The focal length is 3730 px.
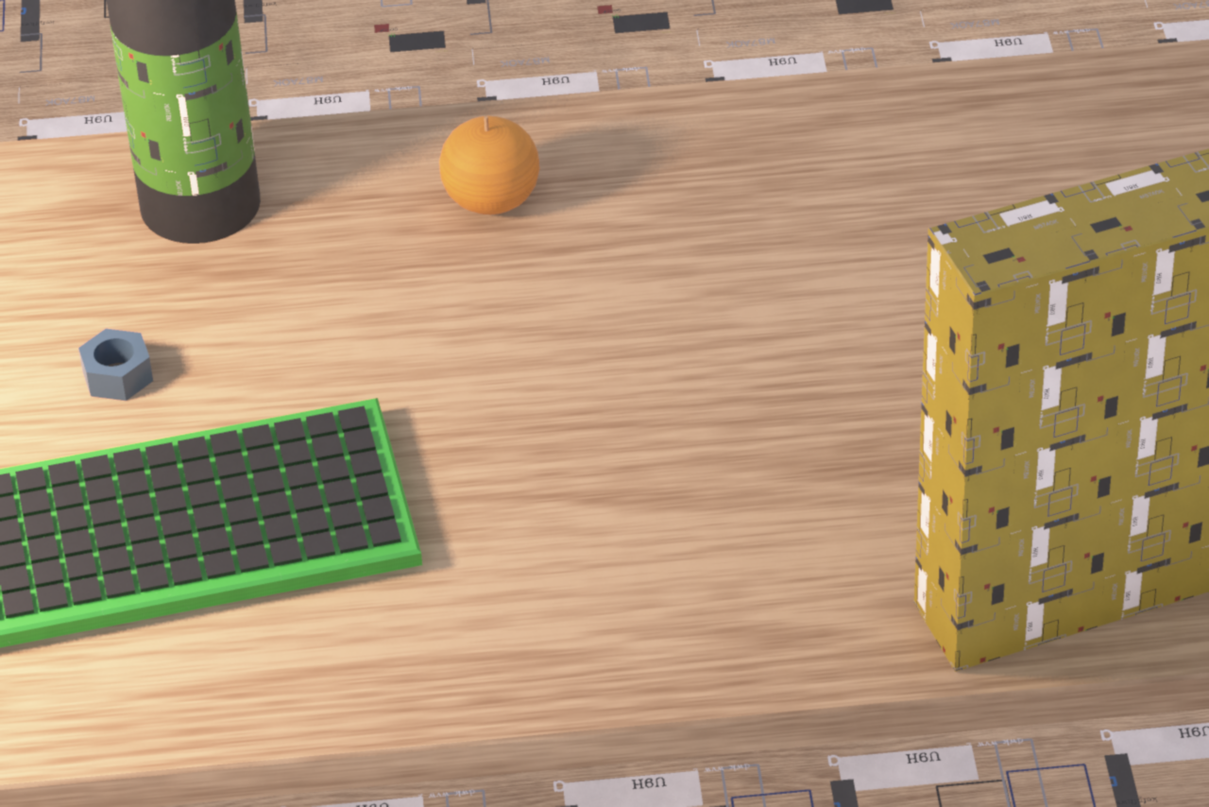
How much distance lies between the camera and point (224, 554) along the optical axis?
2.106 metres

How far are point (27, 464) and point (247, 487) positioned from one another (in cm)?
13.3

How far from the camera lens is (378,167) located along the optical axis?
2.365 meters

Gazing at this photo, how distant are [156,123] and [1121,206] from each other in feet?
2.125

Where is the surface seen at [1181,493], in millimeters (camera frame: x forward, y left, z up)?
(2015, -312, -49)

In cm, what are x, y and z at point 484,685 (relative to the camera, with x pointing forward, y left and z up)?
(205.2, 6.6, -15.5)

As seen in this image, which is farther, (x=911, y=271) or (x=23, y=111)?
(x=23, y=111)

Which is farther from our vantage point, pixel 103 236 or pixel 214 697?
pixel 103 236

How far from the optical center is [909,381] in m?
2.211

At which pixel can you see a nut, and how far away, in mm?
(114, 352), 2238 mm

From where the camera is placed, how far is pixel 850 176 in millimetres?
2345

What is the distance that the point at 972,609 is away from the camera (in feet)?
6.613

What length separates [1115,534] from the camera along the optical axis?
6.619 ft

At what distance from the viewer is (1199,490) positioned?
2.019 meters

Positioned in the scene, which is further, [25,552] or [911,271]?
[911,271]

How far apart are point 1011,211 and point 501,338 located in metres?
0.450

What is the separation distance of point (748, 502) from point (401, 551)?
20.3 cm

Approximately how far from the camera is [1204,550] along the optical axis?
2.056m
